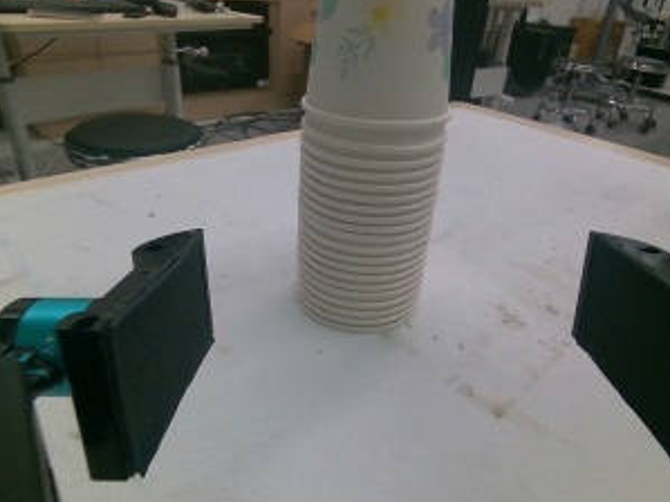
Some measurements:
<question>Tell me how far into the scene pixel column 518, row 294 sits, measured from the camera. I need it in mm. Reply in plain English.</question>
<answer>Its depth is about 302 millimeters.</answer>
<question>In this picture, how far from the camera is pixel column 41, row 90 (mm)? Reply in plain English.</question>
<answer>Roughly 1597 millimeters.</answer>
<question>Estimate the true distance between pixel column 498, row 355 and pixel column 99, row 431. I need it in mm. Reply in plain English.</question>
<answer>My estimate is 220 millimeters.</answer>
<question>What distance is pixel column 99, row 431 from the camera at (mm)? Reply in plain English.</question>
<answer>Roughly 69 millimeters from the viewpoint.</answer>
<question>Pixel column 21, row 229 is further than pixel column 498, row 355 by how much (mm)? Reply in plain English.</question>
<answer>82 millimeters, approximately.</answer>
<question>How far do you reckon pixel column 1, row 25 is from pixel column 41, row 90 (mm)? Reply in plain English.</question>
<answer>About 509 millimeters apart.</answer>
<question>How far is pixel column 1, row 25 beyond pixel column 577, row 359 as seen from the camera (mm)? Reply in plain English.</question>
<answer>Pixel column 1, row 25 is 873 millimeters farther back.</answer>
